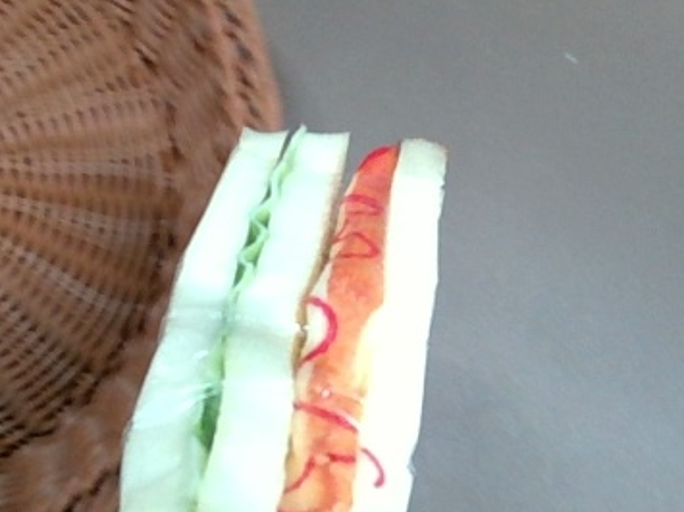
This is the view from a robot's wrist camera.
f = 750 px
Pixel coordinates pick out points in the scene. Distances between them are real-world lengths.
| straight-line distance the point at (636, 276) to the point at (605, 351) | 36 mm |
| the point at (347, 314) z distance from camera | 138 mm |
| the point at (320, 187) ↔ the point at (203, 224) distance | 27 mm |
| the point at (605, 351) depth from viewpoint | 323 mm |
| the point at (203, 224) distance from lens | 160 mm |
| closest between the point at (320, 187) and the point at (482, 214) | the point at (320, 187) |
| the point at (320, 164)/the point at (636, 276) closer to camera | the point at (320, 164) |
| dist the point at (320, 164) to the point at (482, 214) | 162 mm |
